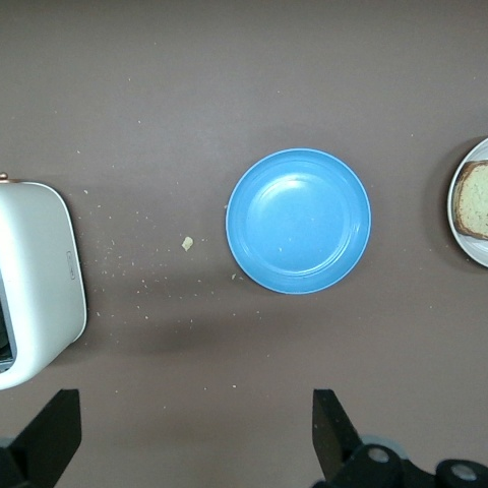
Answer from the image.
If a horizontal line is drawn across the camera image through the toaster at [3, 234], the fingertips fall below it.
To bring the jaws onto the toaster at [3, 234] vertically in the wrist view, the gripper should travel 5.6 cm up.
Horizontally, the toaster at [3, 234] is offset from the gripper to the left.
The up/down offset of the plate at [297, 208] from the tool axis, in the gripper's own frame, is 8.3 cm up.
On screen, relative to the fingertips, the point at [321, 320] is higher.
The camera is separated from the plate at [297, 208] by 54.6 cm.
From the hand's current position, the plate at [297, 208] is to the right.
